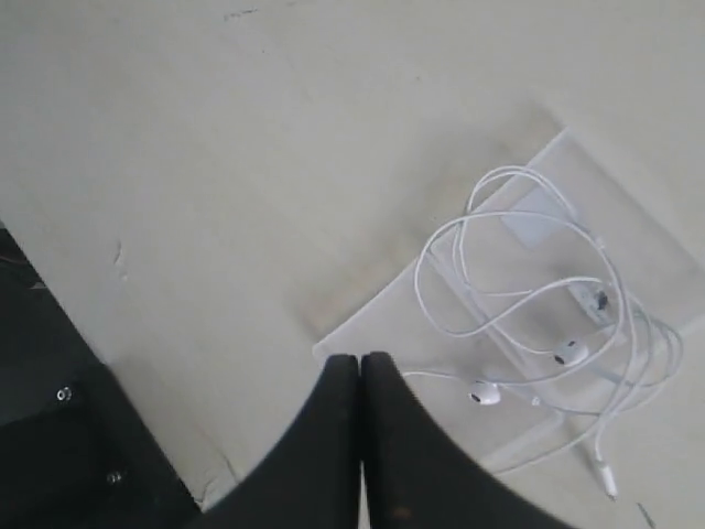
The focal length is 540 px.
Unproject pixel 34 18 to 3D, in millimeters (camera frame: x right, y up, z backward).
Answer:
(-269, 191, -467)

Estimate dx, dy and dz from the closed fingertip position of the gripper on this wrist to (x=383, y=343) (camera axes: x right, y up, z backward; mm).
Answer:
(18, -26, -204)

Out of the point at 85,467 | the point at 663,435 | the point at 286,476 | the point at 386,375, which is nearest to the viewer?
the point at 286,476

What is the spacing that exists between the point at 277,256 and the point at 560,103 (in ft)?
0.631

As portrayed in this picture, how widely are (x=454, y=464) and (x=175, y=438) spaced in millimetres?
362

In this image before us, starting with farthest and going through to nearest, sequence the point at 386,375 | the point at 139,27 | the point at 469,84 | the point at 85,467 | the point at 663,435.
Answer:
the point at 139,27 > the point at 85,467 > the point at 469,84 > the point at 663,435 > the point at 386,375

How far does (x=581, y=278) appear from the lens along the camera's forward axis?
0.280 metres

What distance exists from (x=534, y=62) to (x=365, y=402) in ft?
0.817

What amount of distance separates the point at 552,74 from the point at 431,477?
0.868ft

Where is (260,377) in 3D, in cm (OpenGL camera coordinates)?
(-6.0, -8.9, -36.2)

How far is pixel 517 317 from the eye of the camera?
0.961 feet

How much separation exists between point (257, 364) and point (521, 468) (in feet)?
0.570

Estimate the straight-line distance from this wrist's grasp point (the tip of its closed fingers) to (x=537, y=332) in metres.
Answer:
0.195

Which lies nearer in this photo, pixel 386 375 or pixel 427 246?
pixel 386 375

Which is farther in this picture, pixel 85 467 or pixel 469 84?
pixel 85 467

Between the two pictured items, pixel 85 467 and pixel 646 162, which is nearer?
pixel 646 162

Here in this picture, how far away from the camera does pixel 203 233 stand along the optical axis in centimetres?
38.5

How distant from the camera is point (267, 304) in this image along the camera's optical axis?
36.1cm

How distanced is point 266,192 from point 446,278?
0.135 metres

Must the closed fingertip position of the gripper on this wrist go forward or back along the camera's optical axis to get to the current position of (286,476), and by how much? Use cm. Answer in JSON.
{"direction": "back", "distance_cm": 4.7}

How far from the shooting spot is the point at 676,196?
26.3 centimetres

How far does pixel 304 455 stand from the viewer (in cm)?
7.8

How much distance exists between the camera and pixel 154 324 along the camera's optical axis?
0.402 metres

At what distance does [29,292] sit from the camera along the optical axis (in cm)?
48.3

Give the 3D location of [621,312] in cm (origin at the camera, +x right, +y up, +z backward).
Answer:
(13.5, -3.5, -27.2)

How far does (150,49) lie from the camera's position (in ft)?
1.341

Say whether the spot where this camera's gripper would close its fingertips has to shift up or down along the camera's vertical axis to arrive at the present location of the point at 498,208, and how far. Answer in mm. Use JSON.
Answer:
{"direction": "up", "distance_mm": 52}
